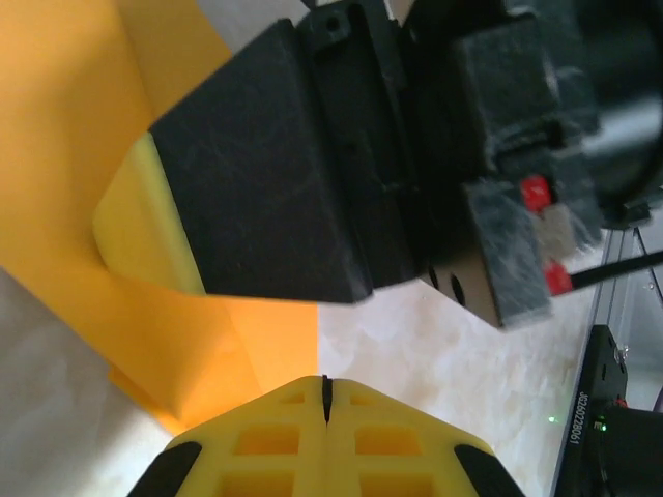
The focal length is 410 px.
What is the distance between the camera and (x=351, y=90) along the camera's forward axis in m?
0.082

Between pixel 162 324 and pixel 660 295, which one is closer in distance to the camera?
pixel 162 324

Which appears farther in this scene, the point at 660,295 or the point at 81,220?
the point at 660,295

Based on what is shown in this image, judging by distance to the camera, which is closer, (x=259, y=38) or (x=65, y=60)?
(x=259, y=38)

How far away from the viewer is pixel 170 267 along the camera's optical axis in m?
0.085

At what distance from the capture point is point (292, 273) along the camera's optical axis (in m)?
0.082

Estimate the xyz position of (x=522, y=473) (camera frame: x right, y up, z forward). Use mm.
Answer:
(120, -134, 244)

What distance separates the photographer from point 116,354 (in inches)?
4.28

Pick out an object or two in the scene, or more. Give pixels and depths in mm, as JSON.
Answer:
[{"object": "orange sheet", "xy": [62, 155], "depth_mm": 106}]

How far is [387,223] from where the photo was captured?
0.279ft

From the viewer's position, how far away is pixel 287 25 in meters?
0.077

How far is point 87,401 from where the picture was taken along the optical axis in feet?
0.338

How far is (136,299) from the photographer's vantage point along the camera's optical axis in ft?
0.373

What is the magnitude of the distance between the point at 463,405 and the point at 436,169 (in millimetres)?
176

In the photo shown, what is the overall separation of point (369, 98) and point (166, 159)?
4.3cm

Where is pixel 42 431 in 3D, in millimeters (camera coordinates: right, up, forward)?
(-67, -43, 96)

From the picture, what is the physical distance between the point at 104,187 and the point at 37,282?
1.17 inches

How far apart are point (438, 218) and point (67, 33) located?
0.112m
